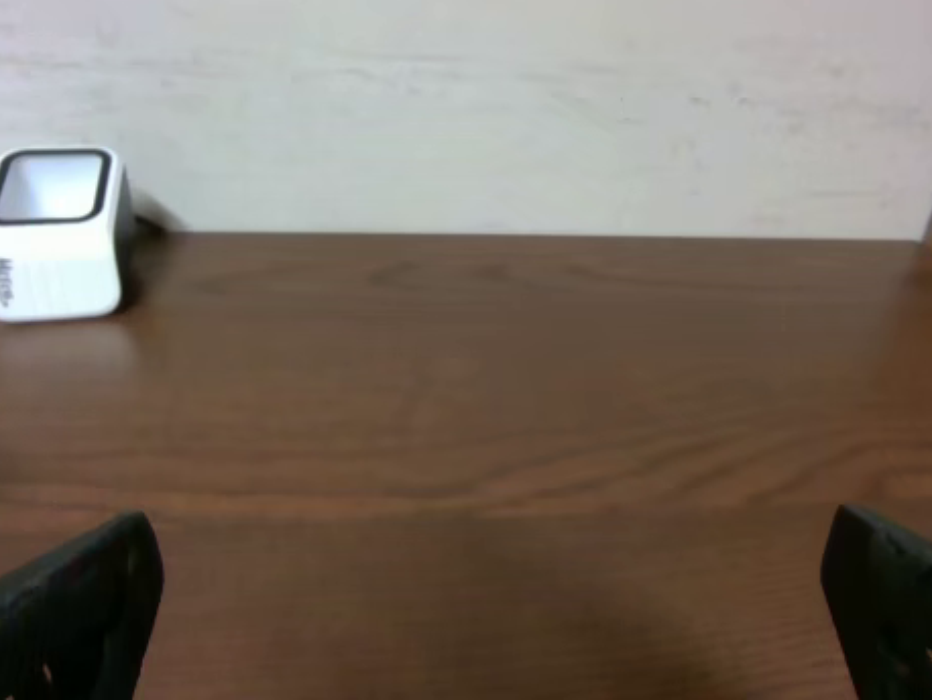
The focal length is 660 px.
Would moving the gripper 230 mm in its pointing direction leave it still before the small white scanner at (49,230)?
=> yes
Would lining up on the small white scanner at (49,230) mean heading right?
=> no
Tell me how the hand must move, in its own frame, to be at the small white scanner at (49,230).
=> left by 281 mm, down by 46 mm, forward by 339 mm
